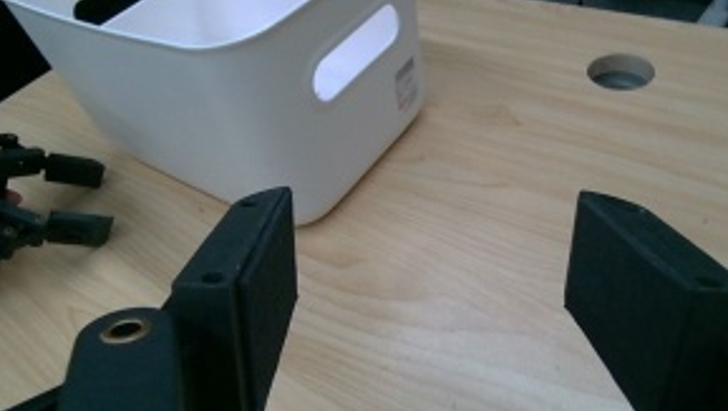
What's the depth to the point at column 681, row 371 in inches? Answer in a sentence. The range from the camera to the point at column 681, row 371 is 2.8 inches.
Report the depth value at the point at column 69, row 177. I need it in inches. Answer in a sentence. The point at column 69, row 177 appears at a camera distance of 17.2 inches.
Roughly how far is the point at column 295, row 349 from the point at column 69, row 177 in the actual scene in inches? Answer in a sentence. The point at column 295, row 349 and the point at column 69, row 177 sit about 9.9 inches from each other.
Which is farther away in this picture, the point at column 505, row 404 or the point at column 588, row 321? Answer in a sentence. From the camera's viewpoint, the farther of the point at column 505, row 404 and the point at column 588, row 321 is the point at column 505, row 404.
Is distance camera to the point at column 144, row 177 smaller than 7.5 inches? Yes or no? No
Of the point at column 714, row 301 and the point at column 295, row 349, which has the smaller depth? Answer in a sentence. Of the point at column 295, row 349 and the point at column 714, row 301, the one nearer the lens is the point at column 714, row 301.
